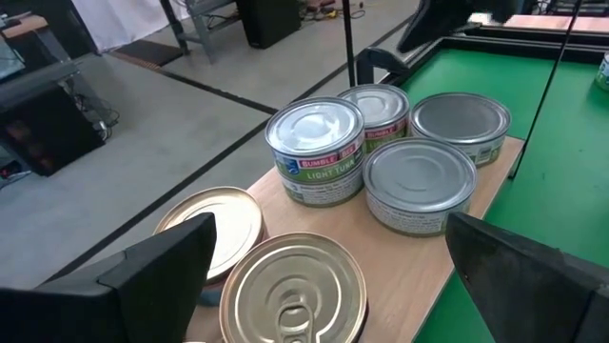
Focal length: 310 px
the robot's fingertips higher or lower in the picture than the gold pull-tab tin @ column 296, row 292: higher
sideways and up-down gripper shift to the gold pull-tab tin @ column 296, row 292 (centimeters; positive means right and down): -2, 7
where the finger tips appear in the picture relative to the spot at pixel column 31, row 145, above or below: below
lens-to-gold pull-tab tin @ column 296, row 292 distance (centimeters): 18
